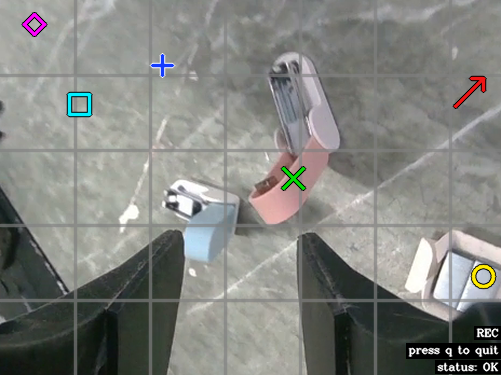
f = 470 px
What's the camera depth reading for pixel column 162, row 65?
0.354 m
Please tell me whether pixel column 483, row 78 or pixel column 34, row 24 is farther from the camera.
Pixel column 34, row 24
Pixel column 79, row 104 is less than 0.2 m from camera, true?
No
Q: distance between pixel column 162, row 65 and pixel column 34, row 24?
0.205 m
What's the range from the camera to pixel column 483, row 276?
0.214 m
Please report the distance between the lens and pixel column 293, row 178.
0.217 m
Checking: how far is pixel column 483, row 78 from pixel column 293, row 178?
0.100 m
